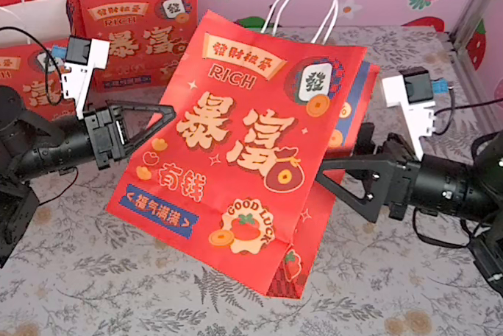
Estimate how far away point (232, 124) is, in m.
0.602
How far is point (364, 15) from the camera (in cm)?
124.5
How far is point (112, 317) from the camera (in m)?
0.848
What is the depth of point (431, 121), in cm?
55.5
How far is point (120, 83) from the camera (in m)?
1.127
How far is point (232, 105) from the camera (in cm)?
61.3
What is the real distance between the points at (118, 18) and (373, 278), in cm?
62.4
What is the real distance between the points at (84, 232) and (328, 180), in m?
0.537
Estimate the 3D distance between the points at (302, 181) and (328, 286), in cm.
44.7
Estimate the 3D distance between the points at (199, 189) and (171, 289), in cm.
38.2
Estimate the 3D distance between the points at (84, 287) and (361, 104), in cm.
55.3
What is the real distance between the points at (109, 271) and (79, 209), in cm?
12.9
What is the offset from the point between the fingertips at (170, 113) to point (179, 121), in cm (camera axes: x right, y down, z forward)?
0.9, 0.9, -0.1
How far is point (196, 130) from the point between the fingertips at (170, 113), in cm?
3.9
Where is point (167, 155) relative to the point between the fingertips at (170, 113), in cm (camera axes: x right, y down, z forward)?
-0.4, 4.6, -1.7
